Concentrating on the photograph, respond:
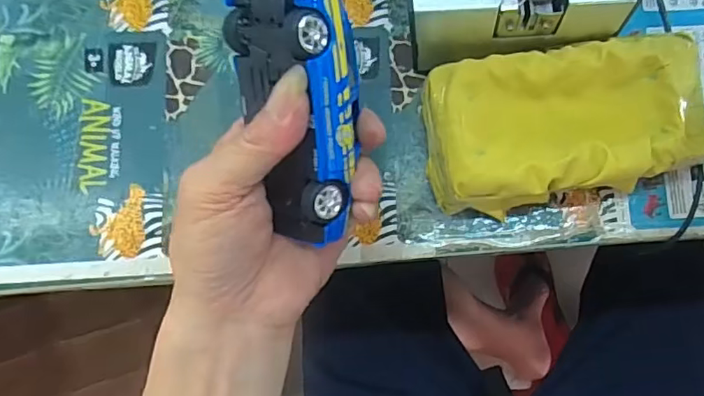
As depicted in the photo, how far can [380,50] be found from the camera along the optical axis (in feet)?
1.222

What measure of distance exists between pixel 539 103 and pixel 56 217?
298mm

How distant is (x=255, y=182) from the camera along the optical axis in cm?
26.0

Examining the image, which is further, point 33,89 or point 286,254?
point 33,89

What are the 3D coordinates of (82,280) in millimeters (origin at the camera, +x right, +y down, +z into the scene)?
(-151, 48, 370)

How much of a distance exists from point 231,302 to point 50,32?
23.8cm

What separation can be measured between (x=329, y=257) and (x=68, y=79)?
0.213 meters

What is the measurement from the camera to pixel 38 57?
0.400m

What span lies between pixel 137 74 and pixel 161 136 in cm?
4.3

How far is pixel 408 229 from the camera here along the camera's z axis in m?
0.349

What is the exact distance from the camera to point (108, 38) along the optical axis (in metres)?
0.397

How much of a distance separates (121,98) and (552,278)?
32.88 inches

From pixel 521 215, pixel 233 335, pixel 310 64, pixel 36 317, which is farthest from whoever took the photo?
pixel 36 317

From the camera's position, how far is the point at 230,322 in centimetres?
27.8

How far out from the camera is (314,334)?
56.9 centimetres

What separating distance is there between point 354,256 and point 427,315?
0.263 meters

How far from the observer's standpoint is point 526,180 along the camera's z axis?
30.2 cm

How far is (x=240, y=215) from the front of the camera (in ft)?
0.852

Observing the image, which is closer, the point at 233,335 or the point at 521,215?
the point at 233,335

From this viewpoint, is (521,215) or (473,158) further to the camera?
(521,215)

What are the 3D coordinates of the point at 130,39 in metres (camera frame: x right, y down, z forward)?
(-0.134, -0.100, 0.394)

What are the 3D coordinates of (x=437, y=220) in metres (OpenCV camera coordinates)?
(0.056, 0.015, 0.348)

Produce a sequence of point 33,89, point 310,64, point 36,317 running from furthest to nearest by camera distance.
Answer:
point 36,317
point 33,89
point 310,64
